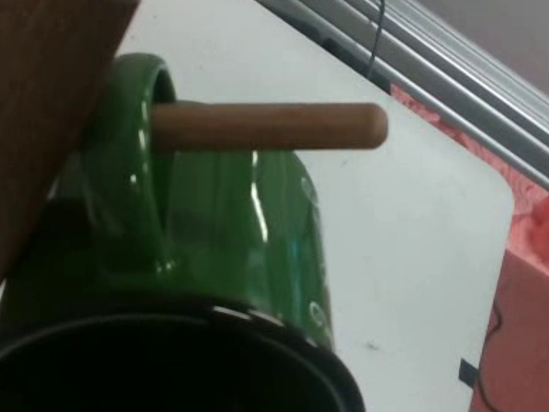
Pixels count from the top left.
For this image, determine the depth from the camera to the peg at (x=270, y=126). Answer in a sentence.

I'd say 0.156 m.

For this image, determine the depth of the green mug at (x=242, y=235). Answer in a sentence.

I'd say 0.185 m.

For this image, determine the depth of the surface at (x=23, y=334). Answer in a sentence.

I'd say 0.173 m.

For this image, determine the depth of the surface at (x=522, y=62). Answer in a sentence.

I'd say 1.120 m.

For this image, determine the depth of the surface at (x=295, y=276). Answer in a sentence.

I'd say 0.190 m.

